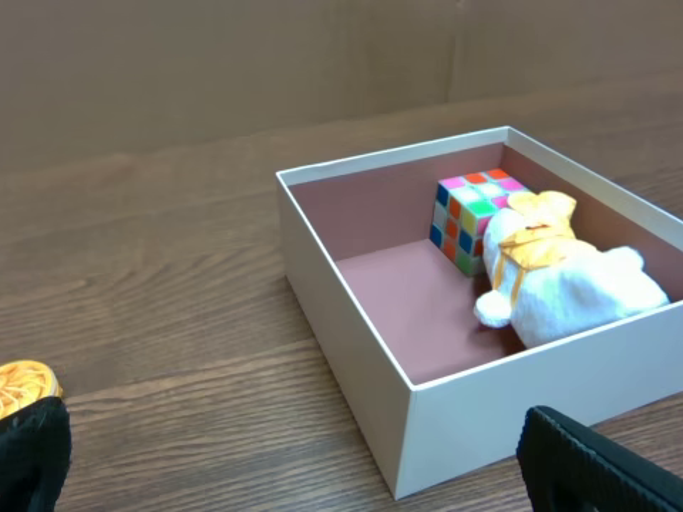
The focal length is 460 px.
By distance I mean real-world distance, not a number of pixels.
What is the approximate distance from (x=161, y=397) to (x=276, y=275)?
131 mm

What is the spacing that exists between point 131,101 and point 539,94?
1.786 feet

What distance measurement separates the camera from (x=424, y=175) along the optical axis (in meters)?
0.357

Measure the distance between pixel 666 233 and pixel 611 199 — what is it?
38 mm

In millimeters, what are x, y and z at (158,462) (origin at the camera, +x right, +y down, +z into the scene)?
(-99, 113, 241)

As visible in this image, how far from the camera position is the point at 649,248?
28.3 centimetres

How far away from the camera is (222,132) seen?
0.573 m

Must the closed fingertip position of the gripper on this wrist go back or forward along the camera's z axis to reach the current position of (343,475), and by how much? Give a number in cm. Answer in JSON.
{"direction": "forward", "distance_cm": 14.5}

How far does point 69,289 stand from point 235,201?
174mm

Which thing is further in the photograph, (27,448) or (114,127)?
(114,127)

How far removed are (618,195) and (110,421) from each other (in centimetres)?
33.4

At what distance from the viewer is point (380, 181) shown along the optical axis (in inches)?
13.63

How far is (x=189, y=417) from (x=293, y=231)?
0.130 metres

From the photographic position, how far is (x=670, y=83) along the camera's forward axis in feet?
2.293

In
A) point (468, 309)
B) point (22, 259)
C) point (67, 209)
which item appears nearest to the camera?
point (468, 309)

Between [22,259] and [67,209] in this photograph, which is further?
[67,209]

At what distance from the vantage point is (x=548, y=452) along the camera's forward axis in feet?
0.291

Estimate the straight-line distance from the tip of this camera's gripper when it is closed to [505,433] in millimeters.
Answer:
168

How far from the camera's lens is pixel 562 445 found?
0.277ft

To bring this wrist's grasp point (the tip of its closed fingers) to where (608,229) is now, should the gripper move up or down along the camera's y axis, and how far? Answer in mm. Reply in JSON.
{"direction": "up", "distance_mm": 51}

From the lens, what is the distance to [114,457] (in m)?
0.242

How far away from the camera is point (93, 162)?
0.529m

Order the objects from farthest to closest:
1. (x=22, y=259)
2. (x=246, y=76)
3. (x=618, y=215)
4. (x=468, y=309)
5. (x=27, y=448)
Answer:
(x=246, y=76), (x=22, y=259), (x=468, y=309), (x=618, y=215), (x=27, y=448)

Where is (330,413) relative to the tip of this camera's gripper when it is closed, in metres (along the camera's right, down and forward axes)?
(0.004, 0.057, 0.174)

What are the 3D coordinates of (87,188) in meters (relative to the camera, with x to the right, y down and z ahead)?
(-0.277, -0.074, 0.479)

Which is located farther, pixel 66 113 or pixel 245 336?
pixel 66 113

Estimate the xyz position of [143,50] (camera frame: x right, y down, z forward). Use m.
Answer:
(-0.218, -0.226, 0.486)
